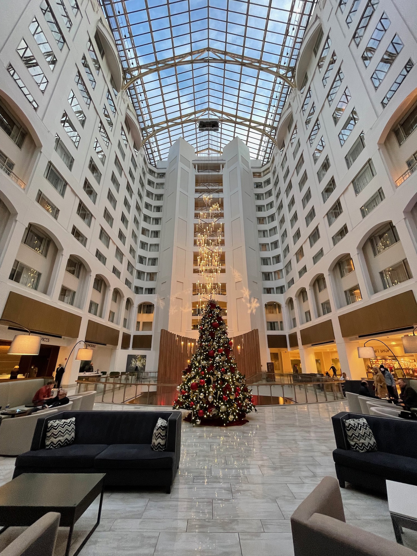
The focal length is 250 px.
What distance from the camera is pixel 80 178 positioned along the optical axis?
1770 centimetres

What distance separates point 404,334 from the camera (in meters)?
12.9

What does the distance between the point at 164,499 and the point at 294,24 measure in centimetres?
3282

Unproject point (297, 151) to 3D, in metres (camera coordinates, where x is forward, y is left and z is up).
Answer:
(24.94, -9.00, 12.77)

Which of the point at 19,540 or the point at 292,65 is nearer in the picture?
the point at 19,540

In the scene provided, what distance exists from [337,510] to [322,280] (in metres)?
21.4

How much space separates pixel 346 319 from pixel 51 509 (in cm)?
1775

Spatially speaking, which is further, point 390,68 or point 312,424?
point 390,68

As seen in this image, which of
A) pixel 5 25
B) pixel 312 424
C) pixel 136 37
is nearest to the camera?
pixel 312 424

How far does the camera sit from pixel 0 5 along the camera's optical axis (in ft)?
34.4

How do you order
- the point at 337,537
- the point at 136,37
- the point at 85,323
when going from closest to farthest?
1. the point at 337,537
2. the point at 85,323
3. the point at 136,37

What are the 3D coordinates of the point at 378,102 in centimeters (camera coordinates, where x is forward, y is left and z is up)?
(1330, -916, 947)

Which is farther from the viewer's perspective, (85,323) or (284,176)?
(284,176)

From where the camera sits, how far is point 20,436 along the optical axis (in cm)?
484

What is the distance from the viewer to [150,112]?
30.7 m

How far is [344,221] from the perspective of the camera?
1700cm

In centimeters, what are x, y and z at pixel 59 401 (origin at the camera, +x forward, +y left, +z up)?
(627, 379, -314)

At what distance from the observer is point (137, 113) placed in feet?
100

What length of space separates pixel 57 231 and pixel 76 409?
39.2 feet

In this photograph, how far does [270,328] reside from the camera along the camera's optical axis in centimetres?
2867

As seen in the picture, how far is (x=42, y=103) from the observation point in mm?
13539

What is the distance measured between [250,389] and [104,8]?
3103 centimetres

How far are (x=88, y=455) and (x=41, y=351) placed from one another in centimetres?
1754
